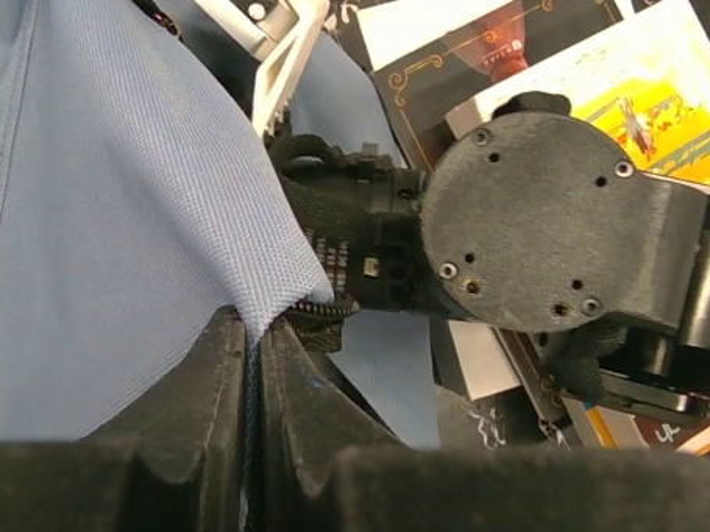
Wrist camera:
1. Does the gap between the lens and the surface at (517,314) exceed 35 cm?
No
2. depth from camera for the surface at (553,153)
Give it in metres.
0.177 m
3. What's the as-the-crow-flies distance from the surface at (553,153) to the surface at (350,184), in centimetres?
9.0 cm
